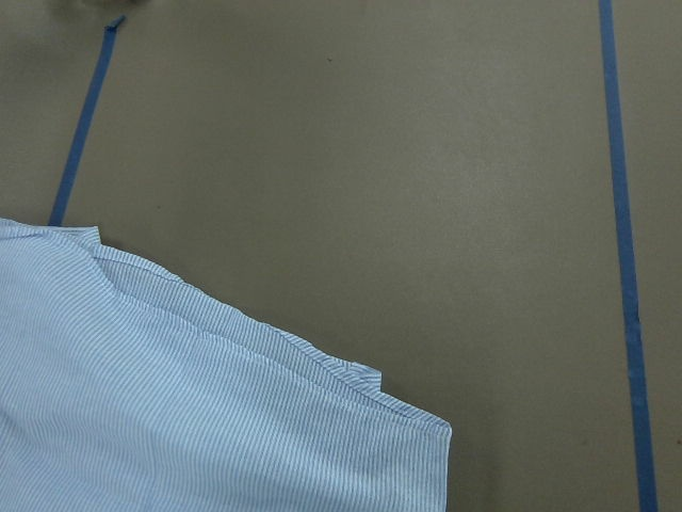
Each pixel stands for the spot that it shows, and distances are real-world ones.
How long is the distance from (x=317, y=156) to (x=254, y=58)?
0.10 meters

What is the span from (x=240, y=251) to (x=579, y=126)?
261 mm

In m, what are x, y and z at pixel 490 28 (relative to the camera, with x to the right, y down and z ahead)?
(0.118, -0.180, 0.393)

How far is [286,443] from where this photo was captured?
11.51 inches

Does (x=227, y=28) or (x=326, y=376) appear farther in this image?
(x=227, y=28)

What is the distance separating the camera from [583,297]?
31.9cm

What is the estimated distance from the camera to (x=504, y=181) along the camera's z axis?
34.8 centimetres

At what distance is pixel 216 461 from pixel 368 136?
24.1 cm

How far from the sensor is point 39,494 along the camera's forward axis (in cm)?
29.0

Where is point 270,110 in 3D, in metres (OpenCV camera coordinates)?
(-0.055, -0.110, 0.377)

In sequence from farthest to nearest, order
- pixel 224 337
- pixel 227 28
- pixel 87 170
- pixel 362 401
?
pixel 227 28, pixel 87 170, pixel 224 337, pixel 362 401

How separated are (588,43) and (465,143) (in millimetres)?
135

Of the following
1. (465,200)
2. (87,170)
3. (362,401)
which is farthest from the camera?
(87,170)

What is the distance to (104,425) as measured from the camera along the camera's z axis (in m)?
0.30

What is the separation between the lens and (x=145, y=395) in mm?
306

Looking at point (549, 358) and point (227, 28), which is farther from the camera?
point (227, 28)

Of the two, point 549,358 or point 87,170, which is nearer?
point 549,358

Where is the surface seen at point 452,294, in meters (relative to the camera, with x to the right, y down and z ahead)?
(0.072, 0.027, 0.323)

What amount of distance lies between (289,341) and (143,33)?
28.8cm

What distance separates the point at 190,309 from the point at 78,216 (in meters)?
0.12

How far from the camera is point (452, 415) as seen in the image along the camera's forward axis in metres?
0.30

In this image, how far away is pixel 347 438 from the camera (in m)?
0.29

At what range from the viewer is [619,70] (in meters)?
0.37
